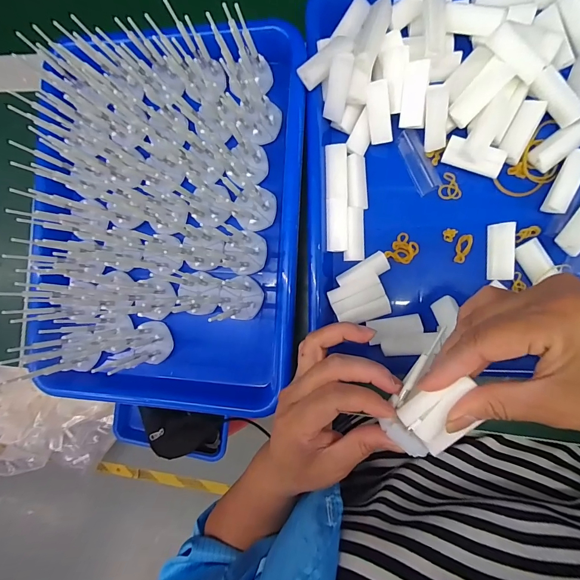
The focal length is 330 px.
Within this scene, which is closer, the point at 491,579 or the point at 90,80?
the point at 491,579

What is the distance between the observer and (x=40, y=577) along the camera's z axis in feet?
4.010

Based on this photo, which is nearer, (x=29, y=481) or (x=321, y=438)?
(x=321, y=438)

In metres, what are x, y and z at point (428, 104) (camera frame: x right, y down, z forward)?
(0.108, -0.145, 0.259)

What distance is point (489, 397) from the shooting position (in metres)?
0.173

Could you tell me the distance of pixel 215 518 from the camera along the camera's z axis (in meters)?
0.338

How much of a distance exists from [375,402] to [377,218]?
0.548ft

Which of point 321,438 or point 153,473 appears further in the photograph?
point 153,473

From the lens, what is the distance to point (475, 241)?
27.9 centimetres

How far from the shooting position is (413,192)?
11.55 inches

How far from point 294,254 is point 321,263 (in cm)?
2.4

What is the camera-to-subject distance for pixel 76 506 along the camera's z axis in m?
1.247

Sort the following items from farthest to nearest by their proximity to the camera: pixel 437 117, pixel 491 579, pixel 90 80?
1. pixel 90 80
2. pixel 437 117
3. pixel 491 579

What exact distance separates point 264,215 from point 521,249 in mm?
216

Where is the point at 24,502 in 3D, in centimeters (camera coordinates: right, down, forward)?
(-90.5, 72.3, 114.0)

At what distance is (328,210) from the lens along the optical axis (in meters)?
0.288

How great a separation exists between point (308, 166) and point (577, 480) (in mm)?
335

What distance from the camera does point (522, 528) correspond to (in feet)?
0.691

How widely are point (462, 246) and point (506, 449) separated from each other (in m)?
0.180

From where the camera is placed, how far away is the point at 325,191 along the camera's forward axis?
28.5cm

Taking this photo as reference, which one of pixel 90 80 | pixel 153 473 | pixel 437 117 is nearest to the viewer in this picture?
pixel 437 117

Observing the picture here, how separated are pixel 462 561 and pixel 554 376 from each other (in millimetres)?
135

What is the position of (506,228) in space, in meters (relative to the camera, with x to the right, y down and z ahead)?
(0.174, -0.050, 0.265)
